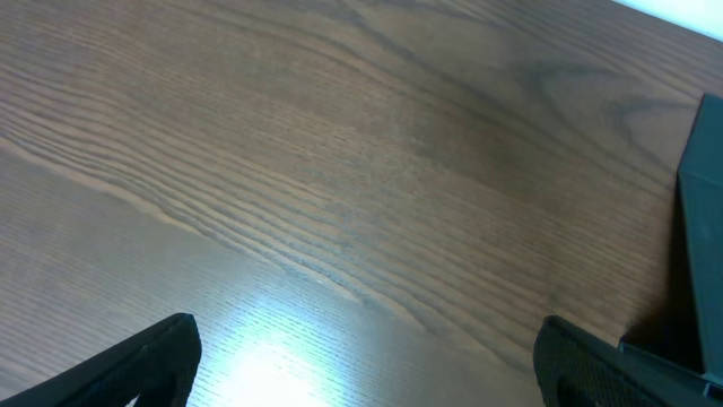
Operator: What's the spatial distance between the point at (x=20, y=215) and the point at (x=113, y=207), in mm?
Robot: ~88mm.
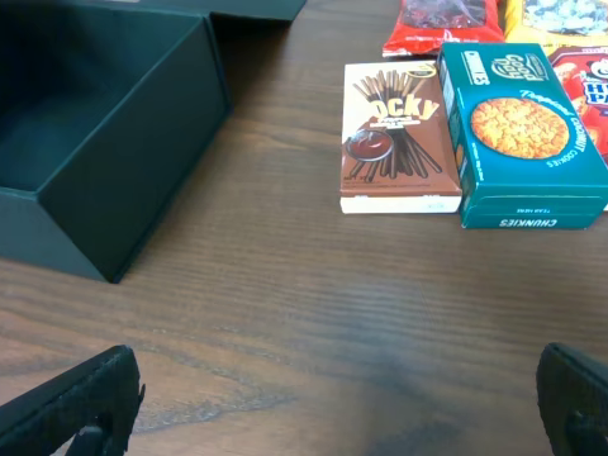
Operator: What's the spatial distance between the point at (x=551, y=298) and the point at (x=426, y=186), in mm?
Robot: ~95mm.
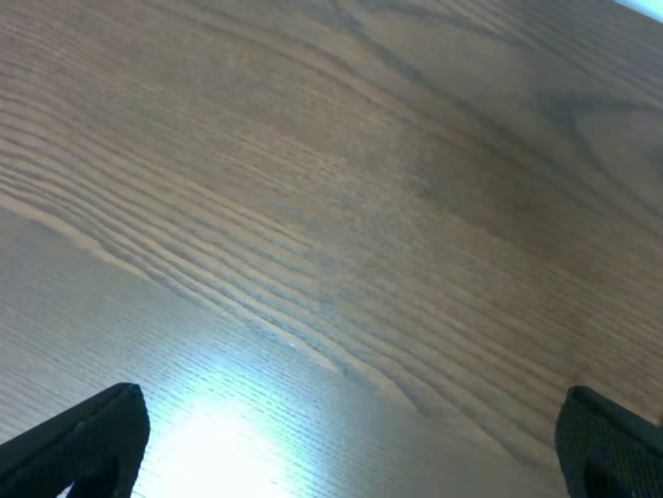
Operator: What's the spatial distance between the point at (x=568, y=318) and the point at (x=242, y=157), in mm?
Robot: ~273mm.
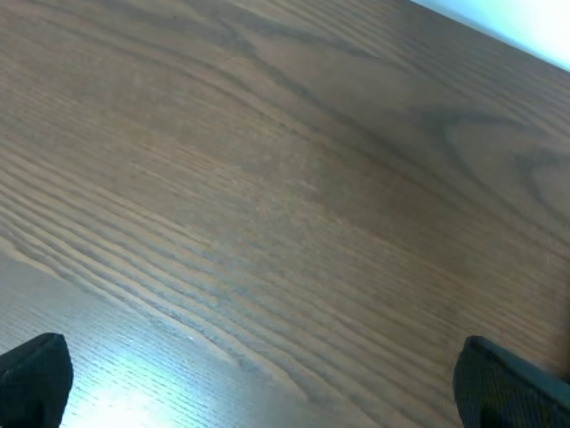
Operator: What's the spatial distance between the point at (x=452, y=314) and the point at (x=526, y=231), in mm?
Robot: ~96mm.
